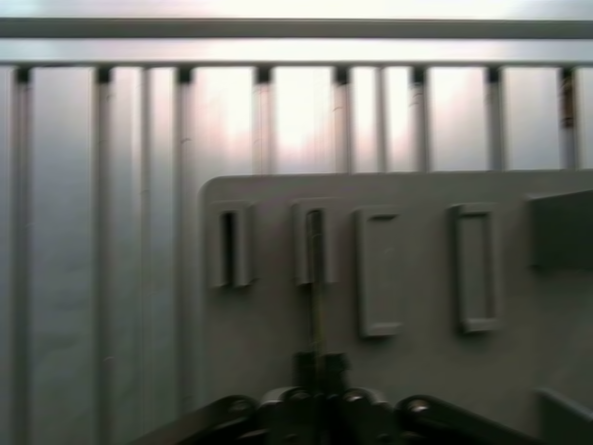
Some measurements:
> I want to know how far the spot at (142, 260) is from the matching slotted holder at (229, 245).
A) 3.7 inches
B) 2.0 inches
B
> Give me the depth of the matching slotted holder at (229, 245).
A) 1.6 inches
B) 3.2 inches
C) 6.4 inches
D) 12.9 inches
C
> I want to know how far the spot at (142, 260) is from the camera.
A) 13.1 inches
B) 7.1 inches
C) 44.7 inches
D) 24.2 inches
B
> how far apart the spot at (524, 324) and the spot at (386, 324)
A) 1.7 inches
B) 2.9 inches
B
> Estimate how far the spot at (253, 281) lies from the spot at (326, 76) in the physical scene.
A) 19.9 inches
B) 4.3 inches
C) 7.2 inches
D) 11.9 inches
B
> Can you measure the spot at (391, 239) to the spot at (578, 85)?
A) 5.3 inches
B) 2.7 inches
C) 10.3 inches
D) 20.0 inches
A
